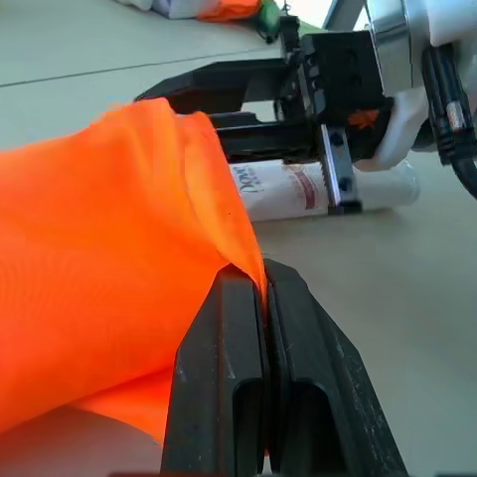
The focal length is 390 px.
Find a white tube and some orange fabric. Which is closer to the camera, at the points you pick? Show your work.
White tube: at (277, 191), depth ≈ 23.7 cm
Orange fabric: at (61, 260), depth ≈ 11.9 cm
Comparison: 11.9 < 23.7
Answer: orange fabric
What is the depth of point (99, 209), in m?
0.132
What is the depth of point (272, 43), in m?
0.543
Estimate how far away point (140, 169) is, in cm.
13.3
